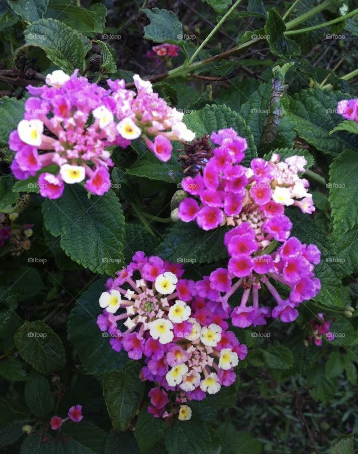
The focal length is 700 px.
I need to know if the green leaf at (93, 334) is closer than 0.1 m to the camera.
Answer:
No.
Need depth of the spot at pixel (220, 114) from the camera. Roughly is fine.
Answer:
0.23 m.
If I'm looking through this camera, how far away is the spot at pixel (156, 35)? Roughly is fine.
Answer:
0.28 m.
